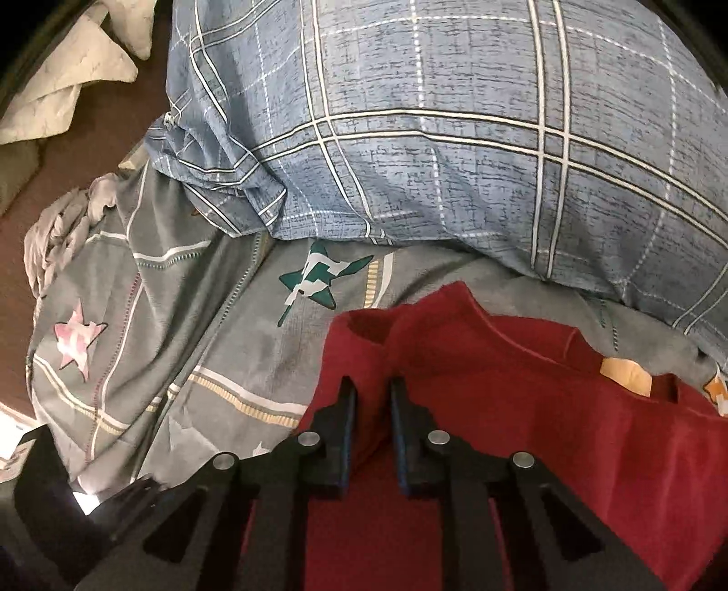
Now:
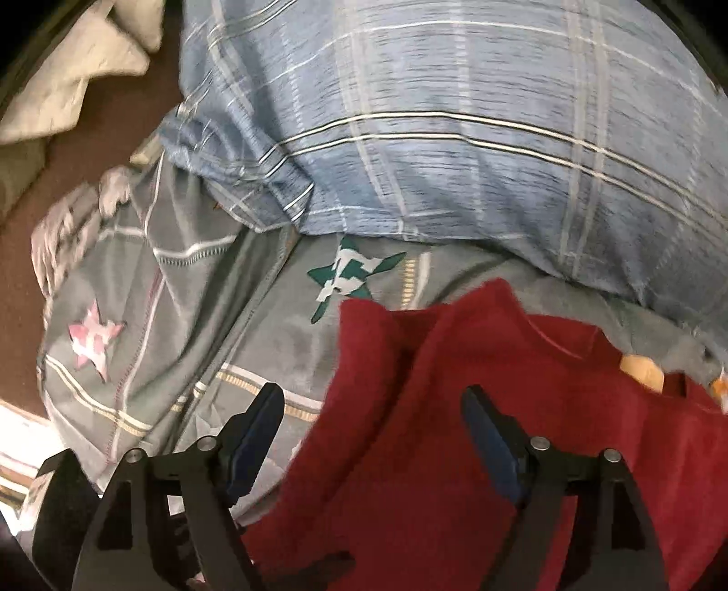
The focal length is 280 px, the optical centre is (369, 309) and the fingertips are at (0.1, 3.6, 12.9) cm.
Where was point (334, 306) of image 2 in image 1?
[296, 308]
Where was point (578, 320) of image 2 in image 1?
[553, 322]
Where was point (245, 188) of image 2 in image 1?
[221, 194]
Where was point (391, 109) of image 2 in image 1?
[352, 109]
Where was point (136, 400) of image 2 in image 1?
[113, 399]
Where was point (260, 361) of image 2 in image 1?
[229, 364]
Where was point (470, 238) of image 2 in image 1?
[436, 239]
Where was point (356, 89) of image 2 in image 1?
[319, 92]
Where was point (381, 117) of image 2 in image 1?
[342, 118]
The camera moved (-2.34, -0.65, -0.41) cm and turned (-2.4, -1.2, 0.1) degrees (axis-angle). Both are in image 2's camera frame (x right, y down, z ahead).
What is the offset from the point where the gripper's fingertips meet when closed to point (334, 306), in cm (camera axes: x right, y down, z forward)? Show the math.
Match in image 1: (296, 308)
Lens distortion: small
Without the rotation = (296, 308) rotated by (2.4, 1.2, -0.1) degrees = (302, 296)
Shift in x = 302 - 334 = -32 px
Pixels from centre = 302 - 369 = -67 px
Depth = (focal length * move right - pixels from centre * move ahead) / shift = (280 * (-2.34) - (-67) * (-0.41)) / (-32) = (-655.2 - 27.47) / (-32) = -682.67 / (-32) = 21.3 cm
Right of the camera = (x - centre x) * depth / focal length = (334 - 369) * 21.3 / 280 = -2.7 cm
Down from the camera = (y - centre y) * depth / focal length = (306 - 309) * 21.3 / 280 = -0.2 cm
From the fingertips = (right, down, depth) - fingertips = (-2.7, -0.2, 21.3) - (0.1, 3.6, 12.9) = (-2.8, -3.8, 8.4) cm
Between the fingers? no
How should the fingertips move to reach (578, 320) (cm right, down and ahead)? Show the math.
Match in image 1: (553, 322)
Lens distortion: too large to triangulate
Depth ≈ 14.9 cm
Right of the camera ≈ 13.9 cm
Down from the camera ≈ 0.7 cm
From the fingertips = (right, down, depth) - fingertips = (13.9, 0.7, 14.9) - (0.1, 3.6, 12.9) = (13.8, -2.9, 2.0) cm
Between the fingers? no
